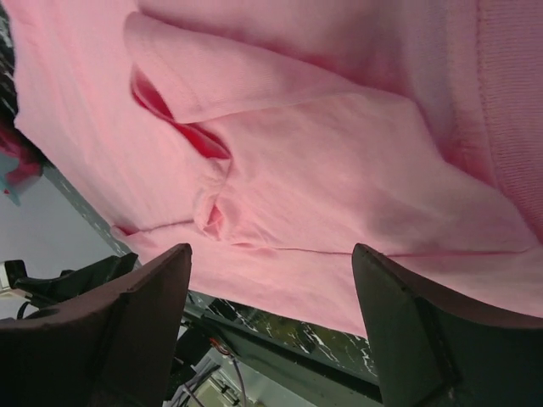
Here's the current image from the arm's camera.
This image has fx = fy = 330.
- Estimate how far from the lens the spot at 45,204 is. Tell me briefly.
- Looks like 765 mm.
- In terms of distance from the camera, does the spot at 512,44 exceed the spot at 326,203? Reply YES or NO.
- NO.
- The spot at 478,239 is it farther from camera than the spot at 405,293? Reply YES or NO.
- YES.
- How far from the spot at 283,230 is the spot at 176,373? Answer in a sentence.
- I get 524 mm.
